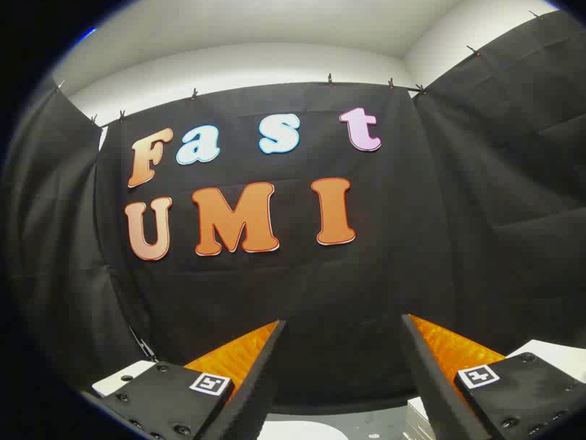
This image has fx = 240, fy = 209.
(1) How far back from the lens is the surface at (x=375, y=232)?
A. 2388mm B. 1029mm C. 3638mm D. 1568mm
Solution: B
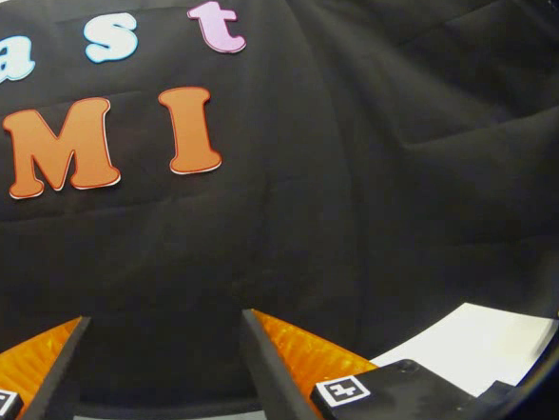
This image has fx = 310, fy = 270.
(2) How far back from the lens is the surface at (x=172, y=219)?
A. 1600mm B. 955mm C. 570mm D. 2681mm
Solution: B
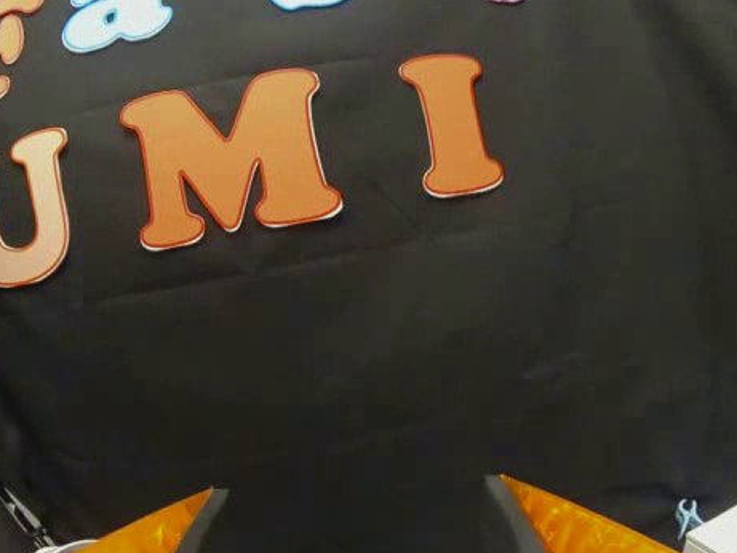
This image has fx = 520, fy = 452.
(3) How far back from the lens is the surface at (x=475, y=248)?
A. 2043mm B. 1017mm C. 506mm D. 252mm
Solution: B
